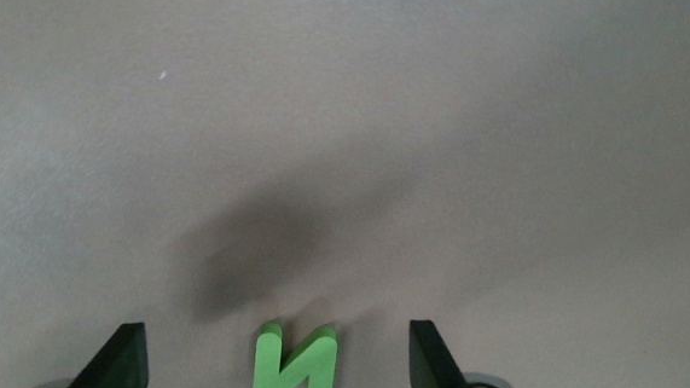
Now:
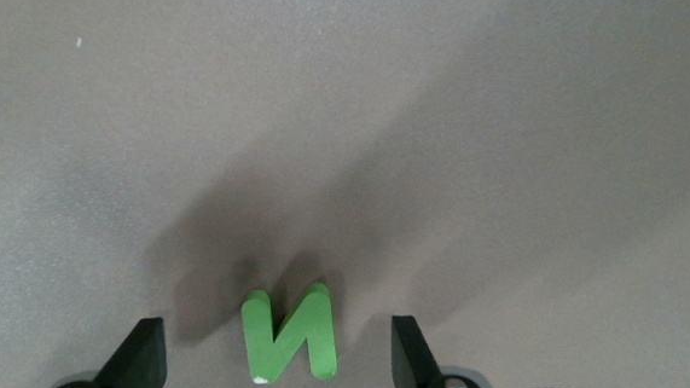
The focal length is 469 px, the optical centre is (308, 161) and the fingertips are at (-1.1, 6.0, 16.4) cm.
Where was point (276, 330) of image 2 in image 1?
[283, 363]
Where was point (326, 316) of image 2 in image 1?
[331, 359]
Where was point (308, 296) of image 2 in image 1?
[317, 339]
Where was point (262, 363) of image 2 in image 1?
out of view
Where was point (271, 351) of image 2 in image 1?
[275, 380]
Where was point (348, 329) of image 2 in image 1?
[346, 371]
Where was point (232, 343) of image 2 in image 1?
[240, 365]
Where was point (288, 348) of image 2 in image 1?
[290, 381]
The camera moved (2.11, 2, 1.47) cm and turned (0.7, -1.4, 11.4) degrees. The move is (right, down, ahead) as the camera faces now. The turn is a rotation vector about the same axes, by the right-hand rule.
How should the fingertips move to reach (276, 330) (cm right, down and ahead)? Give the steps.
In image 1: (283, 363)
Lens distortion: small
Without the rotation = (283, 363) rotated by (-0.7, 1.4, -11.4) degrees = (335, 370)
Disparity in x = 335 - 276 = 59 px
Pixels from centre = 335 - 308 = 27 px
Depth = (focal length * move right - pixels from centre * move ahead) / disparity = (469 * 2.11 - 27 * 1.47) / 59 = (989.59 - 39.69) / 59 = 949.9 / 59 = 16.1 cm
Right of the camera = (x - centre x) * depth / focal length = (276 - 308) * 16.1 / 469 = -1.1 cm
Down from the camera = (y - centre y) * depth / focal length = (330 - 161) * 16.1 / 469 = 5.8 cm
From the fingertips = (right, down, depth) - fingertips = (-1.1, 5.8, 16.1) - (-1.1, 6.0, 16.4) = (0.0, -0.2, -0.3) cm
Would the fingertips close on that exact spot? yes
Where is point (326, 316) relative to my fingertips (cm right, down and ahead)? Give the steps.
In image 1: (331, 359)
Lens distortion: small
Without the rotation = (331, 359) rotated by (-0.7, 1.4, -11.4) degrees = (382, 357)
Disparity in x = 382 - 326 = 56 px
Pixels from centre = 382 - 308 = 74 px
Depth = (focal length * move right - pixels from centre * move ahead) / disparity = (469 * 2.11 - 74 * 1.47) / 56 = (989.59 - 108.78) / 56 = 880.81 / 56 = 15.7 cm
Right of the camera = (x - centre x) * depth / focal length = (326 - 308) * 15.7 / 469 = 0.6 cm
Down from the camera = (y - centre y) * depth / focal length = (316 - 161) * 15.7 / 469 = 5.2 cm
From the fingertips = (right, down, depth) - fingertips = (0.6, 5.2, 15.7) - (-1.1, 6.0, 16.4) = (1.7, -0.8, -0.7) cm
Would the fingertips close on that exact spot? yes
